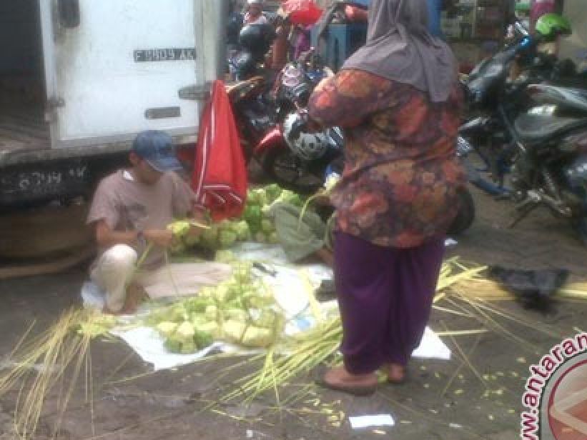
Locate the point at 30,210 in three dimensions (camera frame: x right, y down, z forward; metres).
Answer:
(-1.78, -0.06, 5.43)

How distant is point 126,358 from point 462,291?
188 cm

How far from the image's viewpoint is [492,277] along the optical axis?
4619mm

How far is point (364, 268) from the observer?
325cm

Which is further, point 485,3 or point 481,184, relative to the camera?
point 485,3

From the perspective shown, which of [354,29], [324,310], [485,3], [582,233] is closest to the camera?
[324,310]

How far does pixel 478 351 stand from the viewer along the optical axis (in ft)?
12.9

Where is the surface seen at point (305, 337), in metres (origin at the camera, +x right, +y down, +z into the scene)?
(0.06, 0.56, 3.91)

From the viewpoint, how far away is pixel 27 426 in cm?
318

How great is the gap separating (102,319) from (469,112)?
3811mm

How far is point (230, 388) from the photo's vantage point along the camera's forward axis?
3.50m

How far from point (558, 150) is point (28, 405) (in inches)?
141

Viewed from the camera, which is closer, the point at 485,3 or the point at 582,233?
the point at 582,233

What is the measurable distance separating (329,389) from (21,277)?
2.21m

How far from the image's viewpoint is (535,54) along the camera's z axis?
23.2 ft

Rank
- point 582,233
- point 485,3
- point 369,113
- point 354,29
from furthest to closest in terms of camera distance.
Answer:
point 485,3 > point 354,29 > point 582,233 > point 369,113

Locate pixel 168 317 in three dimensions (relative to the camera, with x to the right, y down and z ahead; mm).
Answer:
(-626, 488, 4052)

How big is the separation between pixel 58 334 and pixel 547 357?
2.73 m

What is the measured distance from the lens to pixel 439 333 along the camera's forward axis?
4066 millimetres

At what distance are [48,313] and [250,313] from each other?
3.69ft

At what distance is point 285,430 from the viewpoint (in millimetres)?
3204

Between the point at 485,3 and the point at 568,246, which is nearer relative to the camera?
the point at 568,246

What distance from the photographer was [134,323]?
409cm
